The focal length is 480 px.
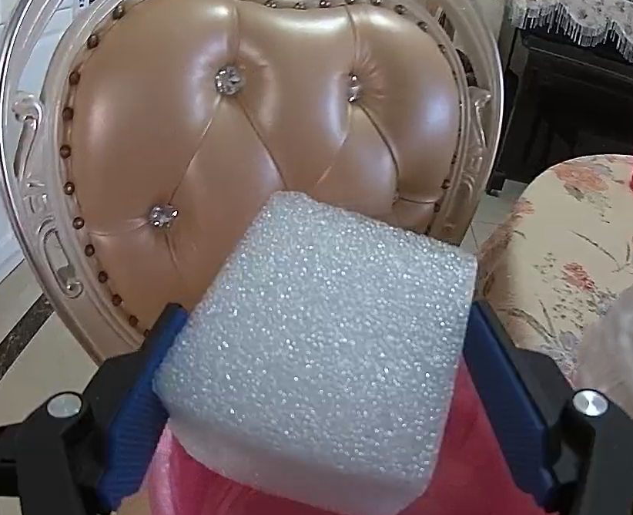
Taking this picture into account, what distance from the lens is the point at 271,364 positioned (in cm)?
9.9

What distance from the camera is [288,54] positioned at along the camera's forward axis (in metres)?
0.390

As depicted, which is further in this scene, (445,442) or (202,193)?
(202,193)

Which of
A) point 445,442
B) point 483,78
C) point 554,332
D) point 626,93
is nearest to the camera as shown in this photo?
point 445,442

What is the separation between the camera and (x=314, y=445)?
8.8cm

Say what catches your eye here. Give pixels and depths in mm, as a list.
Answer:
- white foam block (316, 355): 101 mm

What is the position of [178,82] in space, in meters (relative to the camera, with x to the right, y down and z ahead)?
(-0.115, -0.141, 0.359)

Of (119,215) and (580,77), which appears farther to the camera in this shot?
(580,77)

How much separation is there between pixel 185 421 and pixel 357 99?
0.399 metres

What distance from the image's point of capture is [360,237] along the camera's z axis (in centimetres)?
12.5

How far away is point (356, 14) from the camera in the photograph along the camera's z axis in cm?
42.7

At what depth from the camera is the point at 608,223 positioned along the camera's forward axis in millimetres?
552

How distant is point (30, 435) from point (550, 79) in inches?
96.92

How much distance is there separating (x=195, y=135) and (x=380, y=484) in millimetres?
344

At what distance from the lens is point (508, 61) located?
220.5cm

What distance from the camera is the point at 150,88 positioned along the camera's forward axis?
35.1 centimetres

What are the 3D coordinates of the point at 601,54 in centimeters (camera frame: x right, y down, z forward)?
(152.3, -103.0, 202.7)

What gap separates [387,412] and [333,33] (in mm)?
395
